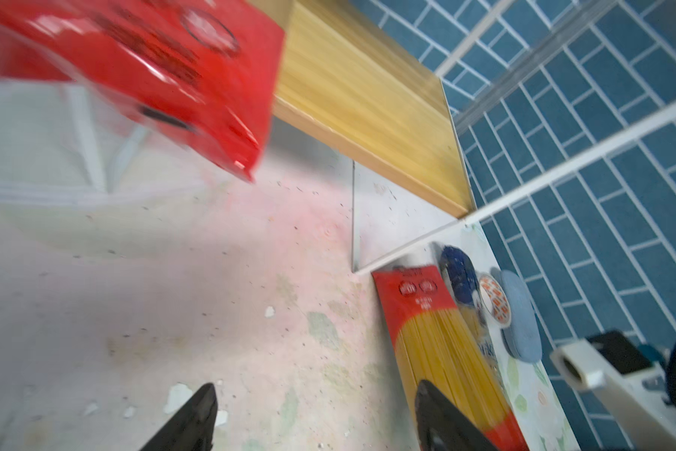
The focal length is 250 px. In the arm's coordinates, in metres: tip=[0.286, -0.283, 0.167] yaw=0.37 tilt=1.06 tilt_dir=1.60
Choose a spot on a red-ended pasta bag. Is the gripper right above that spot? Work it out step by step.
Red-ended pasta bag: pixel (180, 60)
Going straight down, the gripper lands at: (221, 387)
Gap right in the image ≈ -0.070 m
Gap up in the image ≈ 0.094 m
Image right, in the arm's axes = (cos(yaw), sin(yaw)) = (cos(0.37), sin(0.37)) = (0.932, 0.362)
Image up, in the arm's axes = (-sin(yaw), cos(yaw)) = (-0.362, 0.932)
Move = gap right × image right + gap up × image up = -0.070 × (0.932, 0.362) + 0.094 × (-0.362, 0.932) = (-0.099, 0.062) m
Target = tip + move = (0.286, -0.283) + (-0.099, 0.062) = (0.187, -0.221) m
Length of the move = √((-0.099)² + 0.062²) = 0.117 m
Lined up (within 0.02 m)? 0.117 ≥ 0.02, so no
